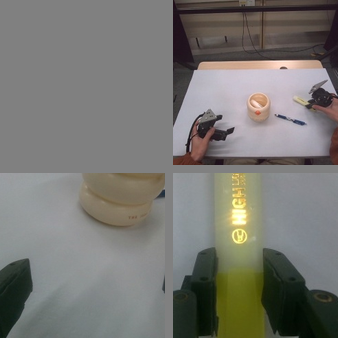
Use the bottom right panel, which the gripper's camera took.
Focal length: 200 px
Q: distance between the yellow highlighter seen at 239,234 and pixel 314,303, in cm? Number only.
3.8
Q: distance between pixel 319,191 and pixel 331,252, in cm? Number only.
3.9
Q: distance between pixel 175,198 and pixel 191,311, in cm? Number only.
8.0
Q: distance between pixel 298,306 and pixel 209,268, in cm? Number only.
3.4
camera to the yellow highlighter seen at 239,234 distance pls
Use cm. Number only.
8.4
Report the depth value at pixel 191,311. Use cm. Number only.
5.8
